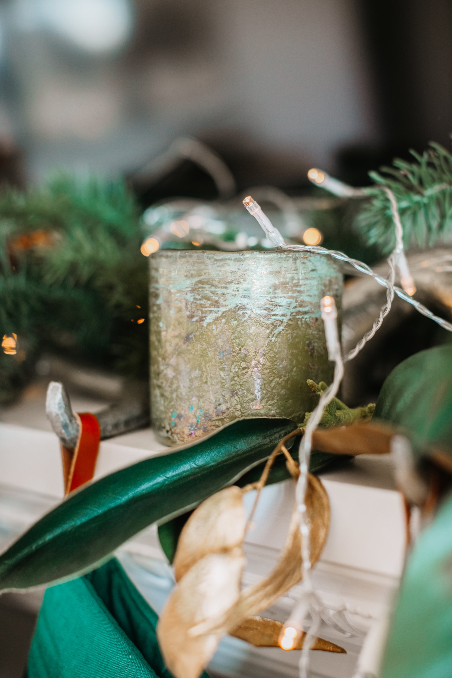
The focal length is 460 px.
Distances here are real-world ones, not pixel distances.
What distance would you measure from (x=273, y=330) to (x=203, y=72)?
1.47 ft

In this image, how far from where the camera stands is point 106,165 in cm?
67

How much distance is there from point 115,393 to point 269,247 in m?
0.20

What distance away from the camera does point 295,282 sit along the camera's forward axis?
10.4 inches

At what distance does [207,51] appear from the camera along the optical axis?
0.56m

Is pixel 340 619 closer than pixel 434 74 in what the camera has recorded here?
Yes

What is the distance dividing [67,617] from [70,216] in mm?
415

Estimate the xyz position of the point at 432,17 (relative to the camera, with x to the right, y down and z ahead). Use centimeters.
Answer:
(19, -29, 42)

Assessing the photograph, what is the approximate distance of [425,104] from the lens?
0.45 m

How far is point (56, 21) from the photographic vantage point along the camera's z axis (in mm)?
631

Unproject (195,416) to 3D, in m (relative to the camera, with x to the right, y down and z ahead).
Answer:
(-0.02, 0.05, 0.28)

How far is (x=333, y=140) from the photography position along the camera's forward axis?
0.52 metres

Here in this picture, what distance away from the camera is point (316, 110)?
1.72ft

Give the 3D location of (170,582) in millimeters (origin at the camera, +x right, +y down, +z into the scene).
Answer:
(-47, 208, 397)

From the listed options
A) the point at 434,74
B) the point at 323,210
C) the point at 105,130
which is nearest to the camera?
the point at 434,74

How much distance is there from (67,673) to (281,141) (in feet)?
1.79

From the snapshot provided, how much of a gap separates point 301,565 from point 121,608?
7.7 inches

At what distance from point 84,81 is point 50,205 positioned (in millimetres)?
225

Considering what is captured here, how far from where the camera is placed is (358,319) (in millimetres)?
374

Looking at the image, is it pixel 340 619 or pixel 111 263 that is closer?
pixel 340 619

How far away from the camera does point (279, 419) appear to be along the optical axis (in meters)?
0.26

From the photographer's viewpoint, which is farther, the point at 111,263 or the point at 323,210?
the point at 323,210

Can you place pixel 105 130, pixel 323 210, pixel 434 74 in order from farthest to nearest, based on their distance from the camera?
pixel 105 130, pixel 323 210, pixel 434 74
